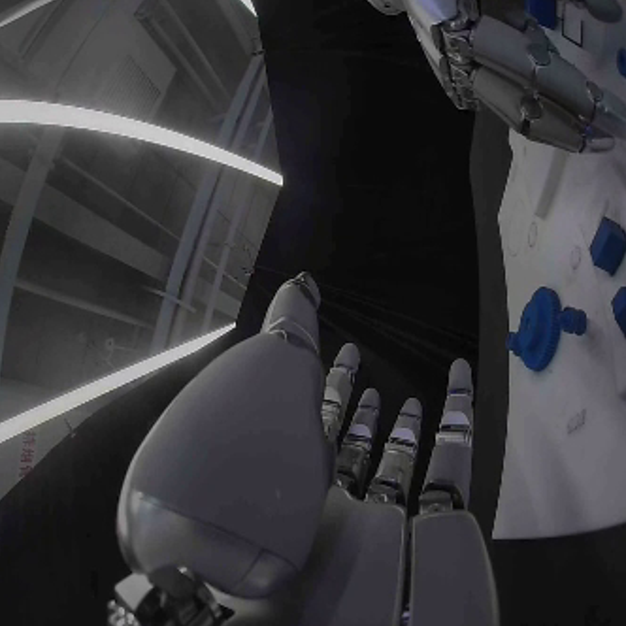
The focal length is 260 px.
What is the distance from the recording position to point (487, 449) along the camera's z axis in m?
0.259

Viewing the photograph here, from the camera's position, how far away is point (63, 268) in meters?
1.439

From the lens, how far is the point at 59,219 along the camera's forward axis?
1265mm

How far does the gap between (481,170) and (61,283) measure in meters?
2.668

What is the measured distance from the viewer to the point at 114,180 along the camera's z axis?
1710 millimetres

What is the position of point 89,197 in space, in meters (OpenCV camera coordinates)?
(-1.861, -0.837, 1.528)

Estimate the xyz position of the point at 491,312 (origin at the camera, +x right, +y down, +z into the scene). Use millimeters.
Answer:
(280, -4, 351)

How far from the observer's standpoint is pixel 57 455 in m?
0.604

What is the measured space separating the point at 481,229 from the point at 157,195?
9.032 ft

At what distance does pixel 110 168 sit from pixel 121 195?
236 millimetres

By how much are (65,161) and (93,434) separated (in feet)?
5.829

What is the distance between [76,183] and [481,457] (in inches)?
102.00

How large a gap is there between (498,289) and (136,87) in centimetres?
277.7

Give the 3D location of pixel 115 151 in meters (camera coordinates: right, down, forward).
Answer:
(-1.699, -1.198, 1.642)

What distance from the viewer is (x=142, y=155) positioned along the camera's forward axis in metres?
1.903

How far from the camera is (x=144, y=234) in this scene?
2.191 metres

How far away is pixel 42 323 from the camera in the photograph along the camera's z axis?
1.352 m

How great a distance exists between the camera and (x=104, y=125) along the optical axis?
95.2cm
